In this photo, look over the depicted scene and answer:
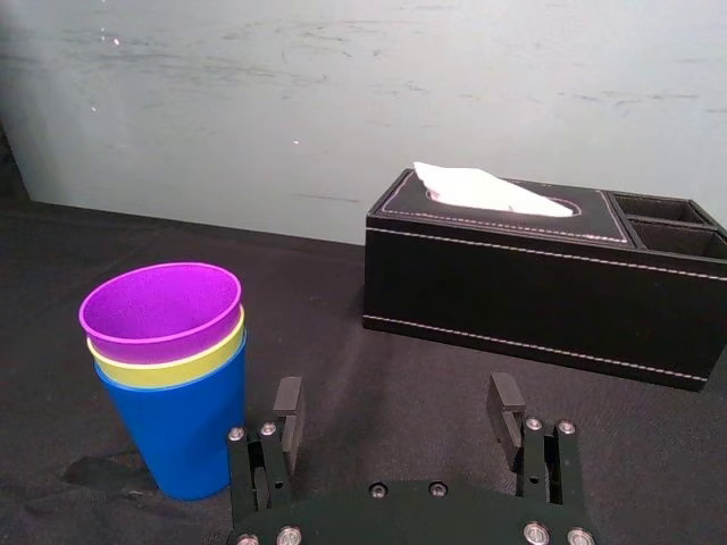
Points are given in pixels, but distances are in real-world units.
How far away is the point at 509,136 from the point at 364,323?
1.362 feet

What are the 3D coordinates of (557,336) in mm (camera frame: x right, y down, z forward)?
(130, 39, 307)

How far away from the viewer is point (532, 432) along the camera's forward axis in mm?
153

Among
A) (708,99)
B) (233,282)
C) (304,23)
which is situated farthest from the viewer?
(304,23)

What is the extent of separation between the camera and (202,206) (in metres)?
0.83

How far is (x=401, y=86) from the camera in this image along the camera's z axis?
0.64 m

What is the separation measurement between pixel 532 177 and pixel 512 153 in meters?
0.04

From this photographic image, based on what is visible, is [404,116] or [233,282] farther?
[404,116]

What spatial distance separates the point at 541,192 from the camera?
36.0cm

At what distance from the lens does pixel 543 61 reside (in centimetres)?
57.3

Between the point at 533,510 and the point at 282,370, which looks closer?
the point at 533,510

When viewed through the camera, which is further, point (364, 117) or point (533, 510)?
point (364, 117)

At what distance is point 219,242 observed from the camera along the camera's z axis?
482 mm

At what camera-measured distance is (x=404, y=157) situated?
683 millimetres

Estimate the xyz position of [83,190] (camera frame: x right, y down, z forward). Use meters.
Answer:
(-0.577, -0.182, 0.899)

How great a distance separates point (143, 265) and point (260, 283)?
0.12m

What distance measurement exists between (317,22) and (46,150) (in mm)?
631

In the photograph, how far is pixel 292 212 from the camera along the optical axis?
2.581 ft

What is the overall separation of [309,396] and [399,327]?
0.09 meters

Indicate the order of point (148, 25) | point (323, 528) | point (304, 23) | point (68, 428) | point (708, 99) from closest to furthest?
point (323, 528)
point (68, 428)
point (708, 99)
point (304, 23)
point (148, 25)

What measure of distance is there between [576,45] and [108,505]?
0.65 meters

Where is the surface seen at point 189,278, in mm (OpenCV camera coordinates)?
(-87, 0, 218)

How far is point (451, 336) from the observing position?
33.2 cm
